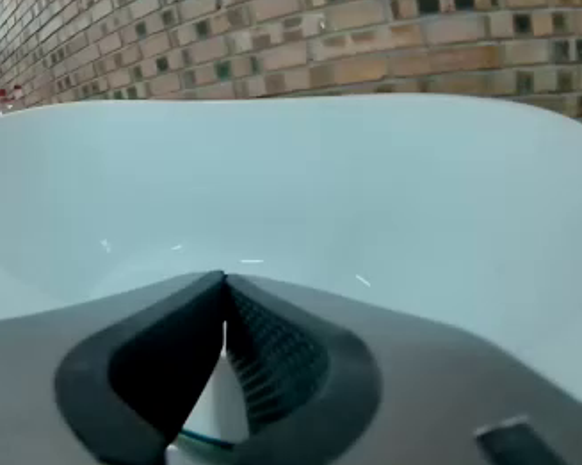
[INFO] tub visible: yes
